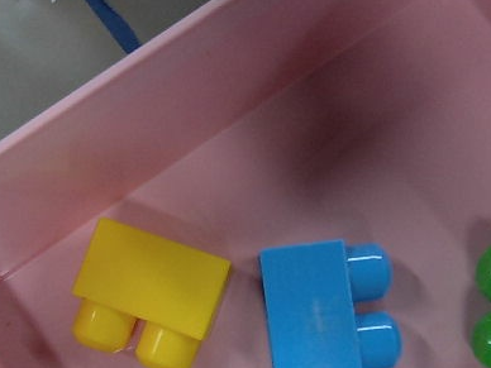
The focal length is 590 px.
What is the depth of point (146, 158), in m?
0.274
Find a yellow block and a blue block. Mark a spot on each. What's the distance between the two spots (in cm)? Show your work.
Yellow block: at (157, 280), depth ≈ 26.1 cm
Blue block: at (325, 345), depth ≈ 25.4 cm
Gap in the image plane ≈ 7.9 cm
Depth gap = 26.1 - 25.4 = 0.7 cm
Straight-line distance = √(gap in the image plane² + depth gap²) = √(7.9² + 0.7²) = 7.9 cm
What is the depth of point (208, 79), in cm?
24.1
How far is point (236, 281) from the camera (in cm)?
29.3
